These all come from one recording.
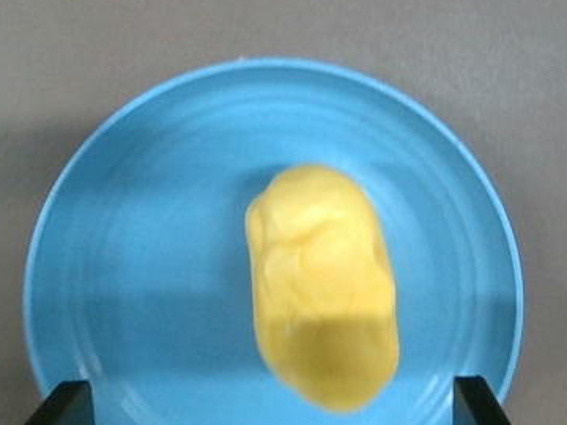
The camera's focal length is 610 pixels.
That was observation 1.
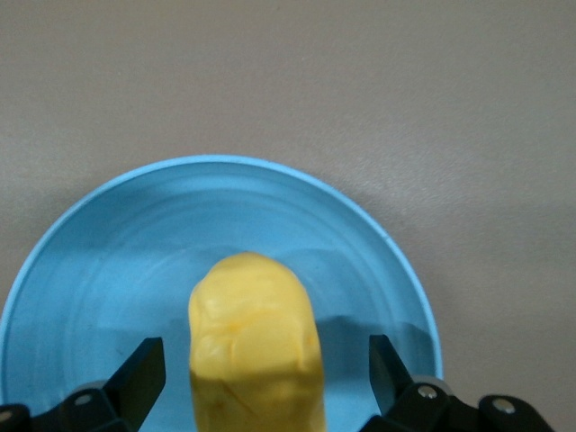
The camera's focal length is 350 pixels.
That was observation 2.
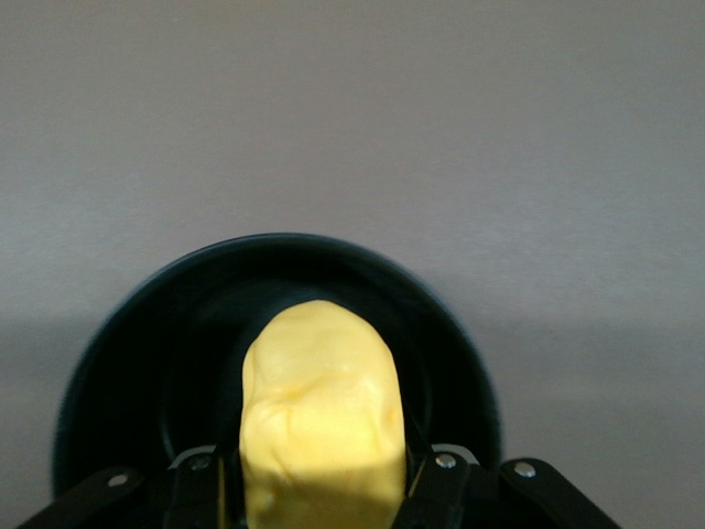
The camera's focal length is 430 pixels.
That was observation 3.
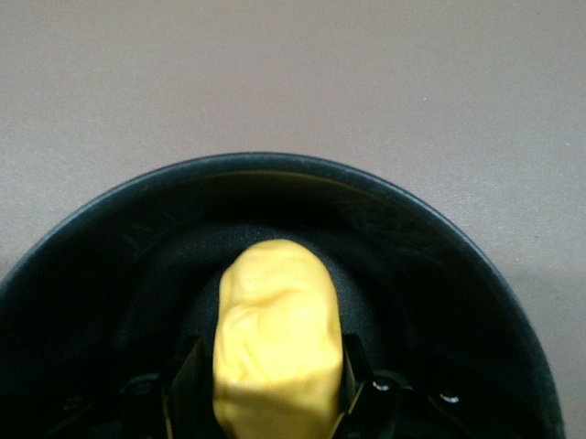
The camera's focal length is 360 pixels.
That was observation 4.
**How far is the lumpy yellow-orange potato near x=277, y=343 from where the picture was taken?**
12.7 cm

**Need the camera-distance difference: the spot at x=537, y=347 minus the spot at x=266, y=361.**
-2.6 cm

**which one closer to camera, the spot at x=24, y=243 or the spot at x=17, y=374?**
the spot at x=17, y=374

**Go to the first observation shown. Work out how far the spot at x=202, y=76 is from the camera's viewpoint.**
23.6 cm

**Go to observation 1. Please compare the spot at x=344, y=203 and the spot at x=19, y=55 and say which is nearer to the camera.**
the spot at x=344, y=203

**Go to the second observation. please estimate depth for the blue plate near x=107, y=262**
16.6 cm

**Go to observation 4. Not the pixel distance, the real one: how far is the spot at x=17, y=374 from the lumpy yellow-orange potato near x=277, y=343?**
8.4 cm

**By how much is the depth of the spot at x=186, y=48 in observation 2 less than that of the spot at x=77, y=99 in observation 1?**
8.8 cm

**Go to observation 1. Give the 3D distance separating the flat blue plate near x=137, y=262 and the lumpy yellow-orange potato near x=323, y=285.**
8.8 cm

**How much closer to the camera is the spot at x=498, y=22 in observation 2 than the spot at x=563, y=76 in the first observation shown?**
8.0 cm

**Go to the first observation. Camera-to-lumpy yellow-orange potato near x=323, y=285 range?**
21.3 cm

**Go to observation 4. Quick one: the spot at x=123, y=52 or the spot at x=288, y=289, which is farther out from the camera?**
the spot at x=123, y=52

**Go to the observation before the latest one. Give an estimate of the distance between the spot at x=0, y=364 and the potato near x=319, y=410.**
22.1 cm

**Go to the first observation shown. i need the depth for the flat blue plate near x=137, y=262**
26.0 cm

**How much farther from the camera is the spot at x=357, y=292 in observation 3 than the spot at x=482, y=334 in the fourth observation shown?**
12.7 cm

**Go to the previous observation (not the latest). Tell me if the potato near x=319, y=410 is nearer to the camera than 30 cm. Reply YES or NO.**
YES

